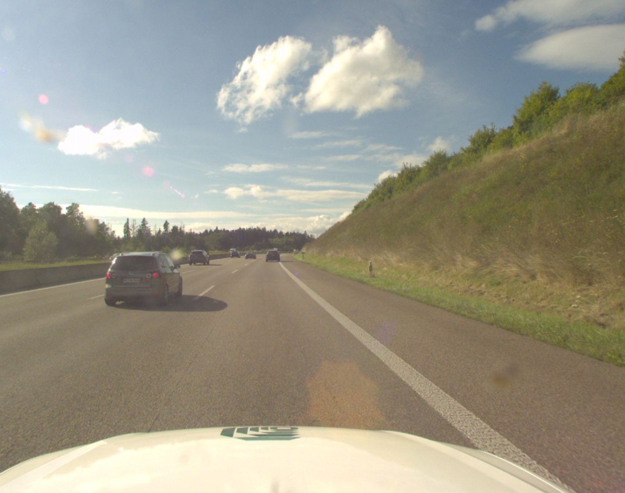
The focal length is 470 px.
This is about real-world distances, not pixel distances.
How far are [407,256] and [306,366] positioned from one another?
2275 centimetres

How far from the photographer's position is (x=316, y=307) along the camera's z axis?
12806 millimetres

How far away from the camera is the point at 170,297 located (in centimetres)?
1412

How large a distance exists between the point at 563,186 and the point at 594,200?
4.74 m

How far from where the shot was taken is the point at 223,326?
9.53 metres

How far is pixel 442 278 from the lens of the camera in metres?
21.1

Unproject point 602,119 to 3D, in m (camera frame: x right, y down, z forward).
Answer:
(15.46, -6.84, 28.13)

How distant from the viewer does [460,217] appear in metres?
27.3

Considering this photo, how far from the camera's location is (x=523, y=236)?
58.4ft

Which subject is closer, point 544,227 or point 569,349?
point 569,349

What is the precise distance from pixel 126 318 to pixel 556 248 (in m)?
12.4

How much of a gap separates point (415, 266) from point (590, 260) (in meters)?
13.9

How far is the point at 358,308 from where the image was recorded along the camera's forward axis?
41.2 ft

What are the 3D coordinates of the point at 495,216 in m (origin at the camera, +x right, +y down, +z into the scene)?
(8.85, -1.47, 24.98)

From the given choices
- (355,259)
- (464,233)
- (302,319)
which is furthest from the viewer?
(355,259)

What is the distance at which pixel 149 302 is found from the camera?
11.3 metres

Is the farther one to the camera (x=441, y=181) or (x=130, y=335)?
(x=441, y=181)

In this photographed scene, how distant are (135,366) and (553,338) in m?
6.69

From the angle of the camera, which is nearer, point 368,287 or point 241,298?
point 241,298

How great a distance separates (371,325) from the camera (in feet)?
31.7

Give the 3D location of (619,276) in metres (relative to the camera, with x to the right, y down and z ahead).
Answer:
(7.07, 0.71, 12.18)

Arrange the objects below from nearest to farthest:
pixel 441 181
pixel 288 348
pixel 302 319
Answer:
pixel 288 348 → pixel 302 319 → pixel 441 181

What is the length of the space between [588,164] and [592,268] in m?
11.4
